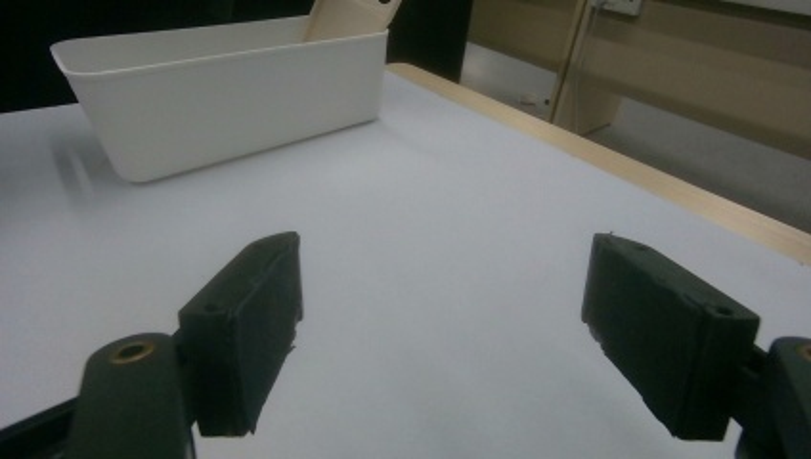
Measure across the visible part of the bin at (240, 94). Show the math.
Real size ≈ 25.5 cm
Edge pixels: (87, 113), (384, 66)
Size in pixels = √((384 − 87)² + (113 − 66)²) = 301 px
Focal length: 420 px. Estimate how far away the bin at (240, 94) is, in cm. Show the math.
Depth = focal length × real size / size in pixels = 420 × 25.5 / 301 = 35.6 cm
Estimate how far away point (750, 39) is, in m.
1.276
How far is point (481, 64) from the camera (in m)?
2.976
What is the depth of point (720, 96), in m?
1.394
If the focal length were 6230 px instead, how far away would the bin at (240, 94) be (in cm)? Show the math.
Depth = focal length × real size / size in pixels = 6230 × 25.5 / 301 = 527.8 cm
